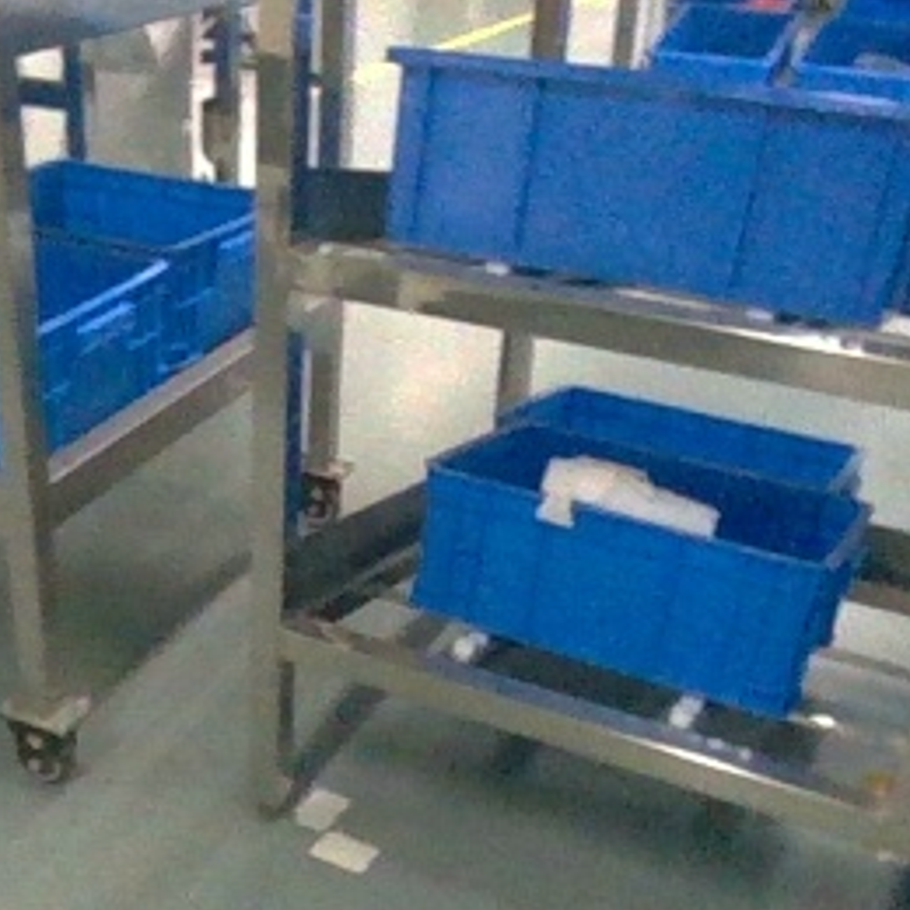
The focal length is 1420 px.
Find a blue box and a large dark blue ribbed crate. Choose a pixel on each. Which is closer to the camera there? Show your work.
Blue box: at (722, 617), depth ≈ 140.0 cm
Large dark blue ribbed crate: at (768, 197), depth ≈ 115.6 cm
Compare the depths: 115.6 < 140.0
Answer: large dark blue ribbed crate
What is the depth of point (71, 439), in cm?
163.2
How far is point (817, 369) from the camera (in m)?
1.120
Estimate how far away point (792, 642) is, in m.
1.371
